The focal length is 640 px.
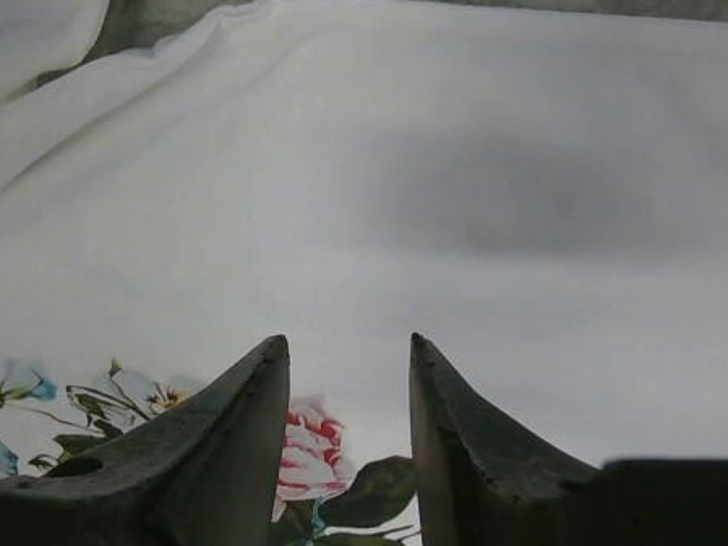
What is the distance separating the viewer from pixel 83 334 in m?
0.212

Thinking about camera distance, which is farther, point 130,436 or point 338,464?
point 338,464

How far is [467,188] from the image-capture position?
19.4 cm

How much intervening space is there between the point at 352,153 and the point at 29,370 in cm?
13.4

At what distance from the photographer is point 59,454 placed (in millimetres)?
233

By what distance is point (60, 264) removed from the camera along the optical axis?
7.99 inches

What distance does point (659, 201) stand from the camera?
0.642 feet

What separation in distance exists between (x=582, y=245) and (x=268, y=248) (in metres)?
0.099

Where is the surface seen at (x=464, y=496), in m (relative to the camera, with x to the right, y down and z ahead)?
(0.011, 0.024, 0.067)

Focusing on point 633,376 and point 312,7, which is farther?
point 633,376

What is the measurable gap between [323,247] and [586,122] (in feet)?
0.286

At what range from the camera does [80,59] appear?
179 millimetres

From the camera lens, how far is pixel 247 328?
21.2cm

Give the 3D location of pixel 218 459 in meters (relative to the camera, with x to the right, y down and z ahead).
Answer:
(-0.020, 0.025, 0.087)

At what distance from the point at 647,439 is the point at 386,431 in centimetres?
9.6

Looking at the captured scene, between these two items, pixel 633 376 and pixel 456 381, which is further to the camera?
pixel 633 376

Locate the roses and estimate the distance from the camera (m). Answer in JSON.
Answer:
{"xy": [320, 456], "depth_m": 0.233}

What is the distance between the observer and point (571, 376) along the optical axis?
0.221 metres
